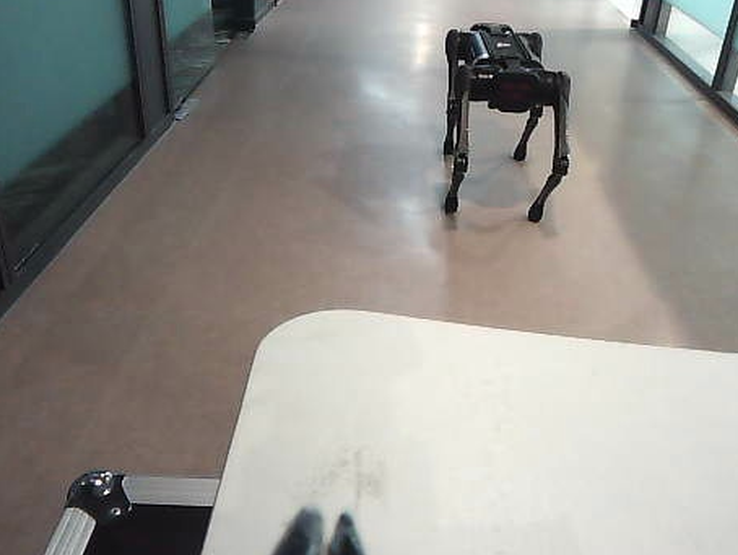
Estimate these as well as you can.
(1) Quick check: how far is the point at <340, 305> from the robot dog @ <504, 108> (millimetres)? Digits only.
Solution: 666
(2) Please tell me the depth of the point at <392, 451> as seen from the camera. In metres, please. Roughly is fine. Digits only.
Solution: 0.31
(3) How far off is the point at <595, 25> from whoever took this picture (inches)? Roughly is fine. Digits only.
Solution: 140
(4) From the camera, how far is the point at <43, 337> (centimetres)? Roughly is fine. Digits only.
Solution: 139
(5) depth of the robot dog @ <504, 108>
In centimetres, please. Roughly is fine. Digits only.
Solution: 179
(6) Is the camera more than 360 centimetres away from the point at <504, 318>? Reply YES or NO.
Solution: NO.
